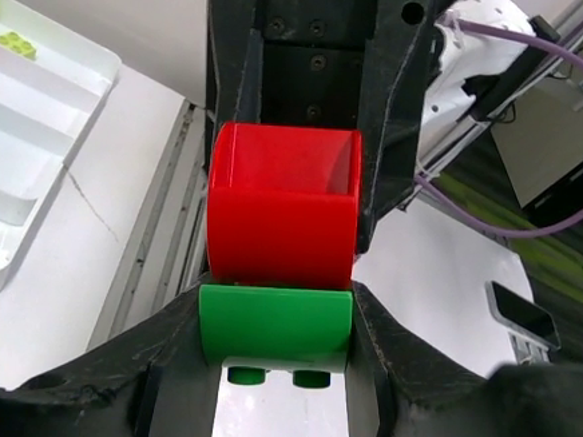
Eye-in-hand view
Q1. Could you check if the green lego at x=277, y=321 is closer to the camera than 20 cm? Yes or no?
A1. yes

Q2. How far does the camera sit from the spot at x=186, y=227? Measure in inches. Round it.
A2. 23 in from the camera.

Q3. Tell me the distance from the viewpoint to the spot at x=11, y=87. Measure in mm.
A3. Approximately 555 mm.

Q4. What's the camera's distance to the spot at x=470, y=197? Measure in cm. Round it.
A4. The spot at x=470, y=197 sits about 313 cm away.

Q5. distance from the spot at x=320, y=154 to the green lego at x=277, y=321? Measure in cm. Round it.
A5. Straight line: 4 cm.

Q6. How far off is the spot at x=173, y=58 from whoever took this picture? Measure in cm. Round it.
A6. 73 cm, roughly.

